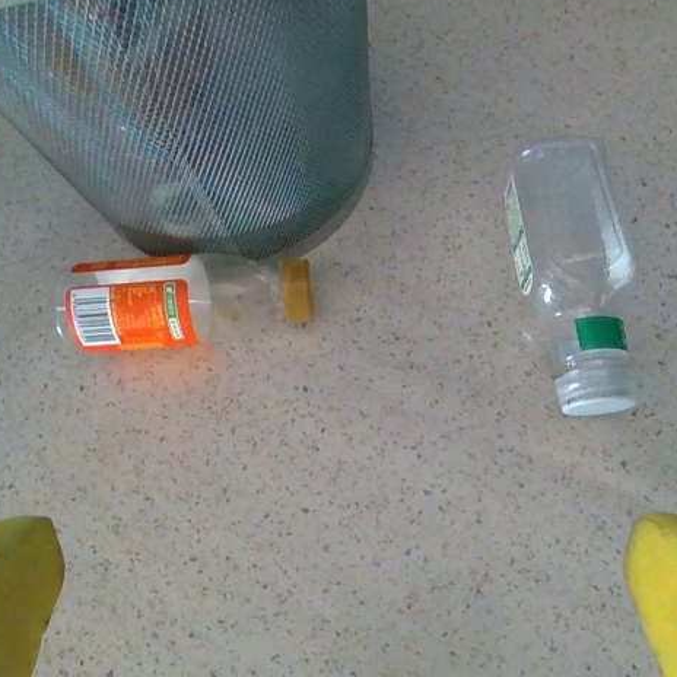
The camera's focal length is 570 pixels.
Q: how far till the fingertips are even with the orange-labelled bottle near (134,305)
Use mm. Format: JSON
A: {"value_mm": 245}
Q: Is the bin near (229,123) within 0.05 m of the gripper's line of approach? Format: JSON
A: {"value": false}
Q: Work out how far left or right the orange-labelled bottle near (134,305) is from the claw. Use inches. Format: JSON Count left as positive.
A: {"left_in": 4.8}
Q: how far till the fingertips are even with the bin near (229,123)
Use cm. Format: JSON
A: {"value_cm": 22.8}
